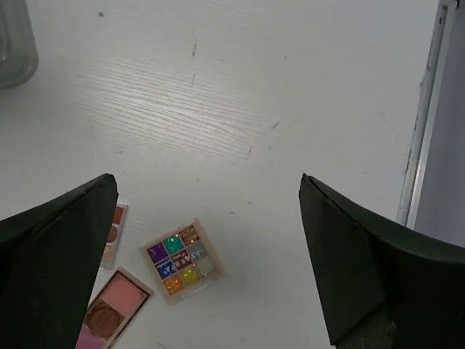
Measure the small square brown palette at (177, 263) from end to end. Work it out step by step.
Physical size ≈ 7.1 cm
Opposite edges: (154, 276), (212, 245)
Size in pixels = sqrt((212 - 154)^2 + (276 - 245)^2) = 66 px
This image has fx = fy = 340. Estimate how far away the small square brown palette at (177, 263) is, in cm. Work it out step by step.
Distance = focal length * physical size / size in pixels = 340 * 7.1 / 66 = 36.6 cm
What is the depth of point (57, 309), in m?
0.096
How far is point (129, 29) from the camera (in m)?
0.386
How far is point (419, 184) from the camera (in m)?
0.413
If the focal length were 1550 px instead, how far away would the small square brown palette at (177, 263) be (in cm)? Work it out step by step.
Distance = focal length * physical size / size in pixels = 1550 * 7.1 / 66 = 166.7 cm
